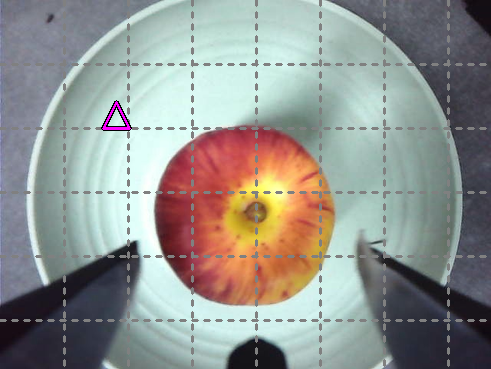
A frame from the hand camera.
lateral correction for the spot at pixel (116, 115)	Left.
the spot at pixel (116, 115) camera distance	16.5cm.
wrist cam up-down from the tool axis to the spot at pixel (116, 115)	Up: 4.3cm.
